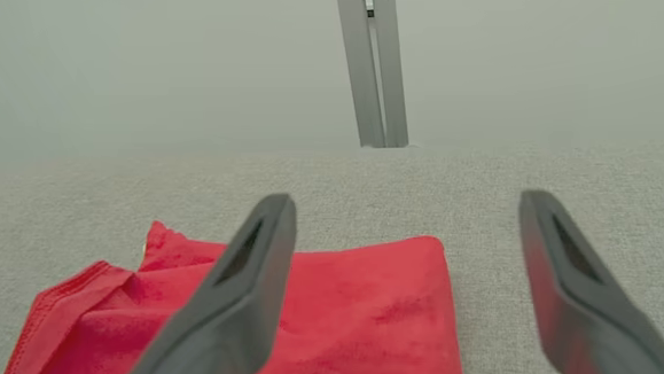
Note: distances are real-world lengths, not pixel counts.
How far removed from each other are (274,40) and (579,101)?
45.2cm

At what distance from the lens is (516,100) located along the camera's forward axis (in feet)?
2.601

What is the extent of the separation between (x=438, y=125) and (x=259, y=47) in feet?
0.965

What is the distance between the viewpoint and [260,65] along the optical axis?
2.861 feet

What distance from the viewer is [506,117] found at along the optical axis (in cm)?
81.0

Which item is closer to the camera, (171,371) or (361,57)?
(171,371)

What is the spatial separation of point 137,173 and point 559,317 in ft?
1.759

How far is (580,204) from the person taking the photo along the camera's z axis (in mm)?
390

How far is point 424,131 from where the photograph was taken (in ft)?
2.804

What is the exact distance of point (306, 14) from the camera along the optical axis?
0.814 metres

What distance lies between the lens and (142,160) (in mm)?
609

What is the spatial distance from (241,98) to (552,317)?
33.80 inches

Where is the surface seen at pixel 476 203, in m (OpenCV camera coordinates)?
(0.106, 0.012, 0.410)

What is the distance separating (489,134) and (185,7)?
493 mm

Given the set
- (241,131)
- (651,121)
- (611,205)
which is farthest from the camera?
(241,131)

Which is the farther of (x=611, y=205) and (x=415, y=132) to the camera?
(x=415, y=132)

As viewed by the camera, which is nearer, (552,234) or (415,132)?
(552,234)

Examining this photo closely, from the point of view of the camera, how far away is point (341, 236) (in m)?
0.397

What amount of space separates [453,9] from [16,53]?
0.728 metres

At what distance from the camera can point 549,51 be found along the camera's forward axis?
0.746 meters

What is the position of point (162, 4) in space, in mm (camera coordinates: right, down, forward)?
(-255, -276, 866)

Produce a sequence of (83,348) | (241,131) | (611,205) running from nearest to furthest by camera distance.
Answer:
(83,348)
(611,205)
(241,131)

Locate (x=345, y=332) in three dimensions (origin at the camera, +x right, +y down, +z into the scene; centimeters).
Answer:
(0.6, 6.3, 24.9)
